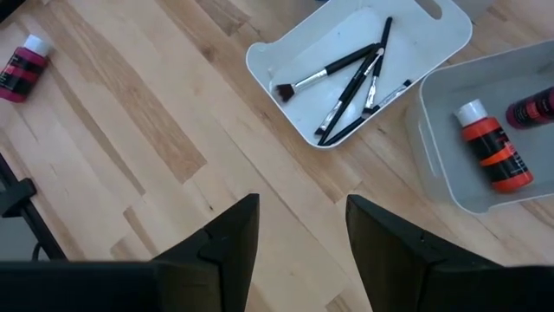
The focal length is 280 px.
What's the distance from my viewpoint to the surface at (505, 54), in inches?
10.2 inches

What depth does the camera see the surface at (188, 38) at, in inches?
15.6 inches

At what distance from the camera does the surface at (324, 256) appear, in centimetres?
33.3 centimetres

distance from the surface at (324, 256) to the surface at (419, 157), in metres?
0.159 metres

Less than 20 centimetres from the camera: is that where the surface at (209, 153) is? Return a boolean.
False

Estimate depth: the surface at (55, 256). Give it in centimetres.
37.9 centimetres

